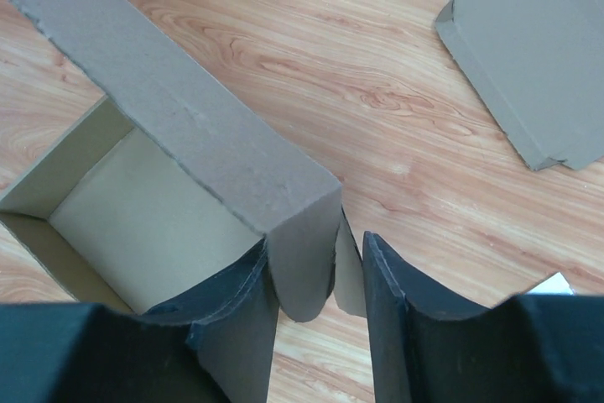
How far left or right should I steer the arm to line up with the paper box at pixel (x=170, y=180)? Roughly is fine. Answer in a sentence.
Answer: In the left-right direction, the paper box at pixel (x=170, y=180) is displaced from the claw by 0.16 m to the left.
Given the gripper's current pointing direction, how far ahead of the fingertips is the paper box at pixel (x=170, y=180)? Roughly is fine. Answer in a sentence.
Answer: Along the gripper's pointing direction, the paper box at pixel (x=170, y=180) lies ahead of the fingertips by 0.19 m.
